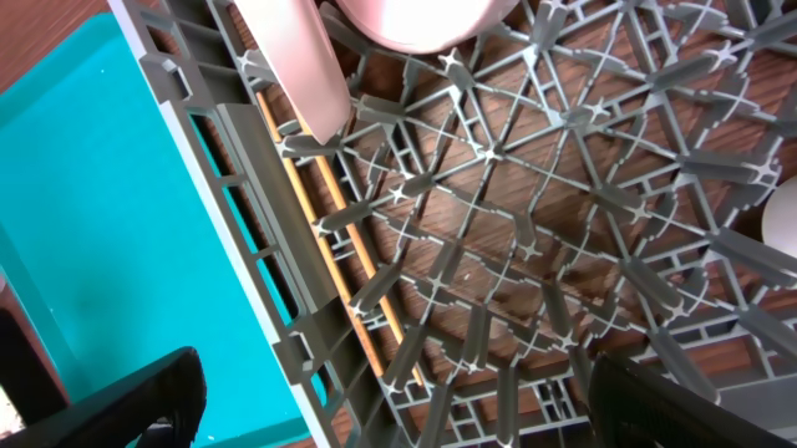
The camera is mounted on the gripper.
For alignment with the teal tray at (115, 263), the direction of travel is left.
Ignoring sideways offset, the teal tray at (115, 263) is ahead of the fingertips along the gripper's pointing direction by 27 cm.
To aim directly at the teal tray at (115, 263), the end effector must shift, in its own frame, down.
